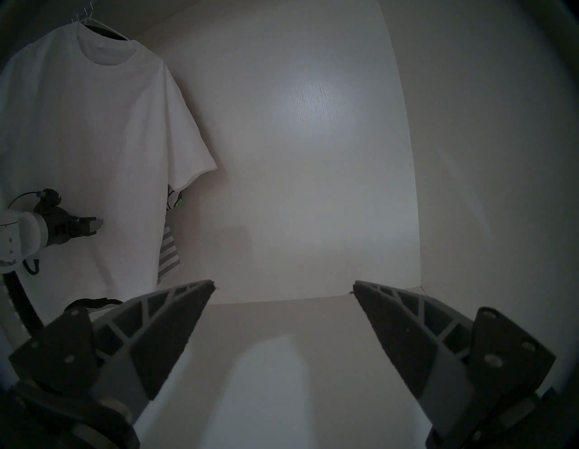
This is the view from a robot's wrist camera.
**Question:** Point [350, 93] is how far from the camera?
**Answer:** 20 in

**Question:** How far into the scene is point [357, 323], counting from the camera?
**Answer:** 21 in

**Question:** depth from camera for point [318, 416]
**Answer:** 13 in

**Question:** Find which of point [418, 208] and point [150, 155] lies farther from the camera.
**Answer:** point [418, 208]

